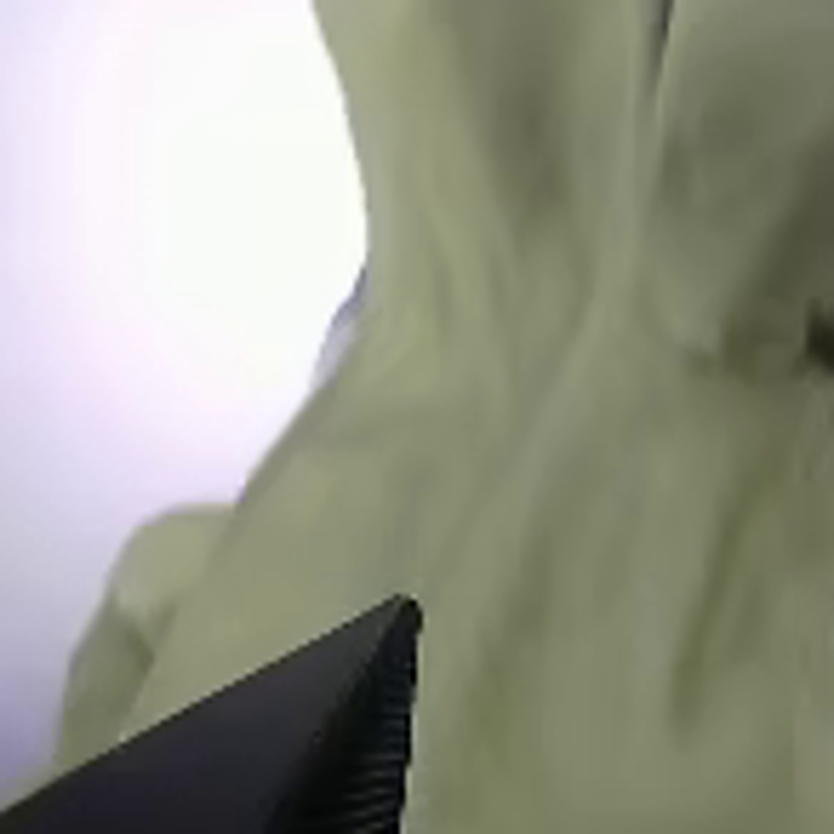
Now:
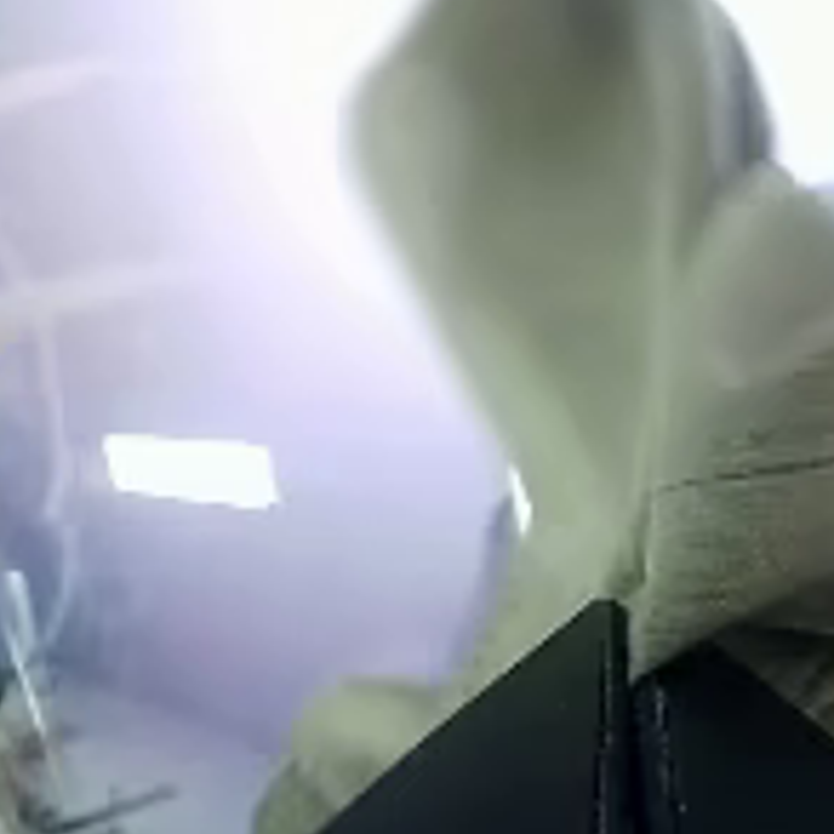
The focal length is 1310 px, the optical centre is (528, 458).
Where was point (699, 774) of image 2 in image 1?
on the gripper
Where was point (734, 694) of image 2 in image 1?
on the gripper
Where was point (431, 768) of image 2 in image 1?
on the gripper
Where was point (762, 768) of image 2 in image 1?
on the gripper
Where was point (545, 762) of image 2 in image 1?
on the gripper
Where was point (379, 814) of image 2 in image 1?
on the gripper
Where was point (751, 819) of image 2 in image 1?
on the gripper
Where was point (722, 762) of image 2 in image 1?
on the gripper
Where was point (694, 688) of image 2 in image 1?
on the gripper
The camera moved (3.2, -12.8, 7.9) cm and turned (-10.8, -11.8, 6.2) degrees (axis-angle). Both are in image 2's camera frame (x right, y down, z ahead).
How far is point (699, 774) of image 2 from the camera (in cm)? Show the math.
In image 1: it moves with the camera, so can't triangulate
Estimated depth ≈ 11.9 cm
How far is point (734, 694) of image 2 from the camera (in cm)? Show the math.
In image 1: it moves with the camera, so can't triangulate
Estimated depth ≈ 13.7 cm
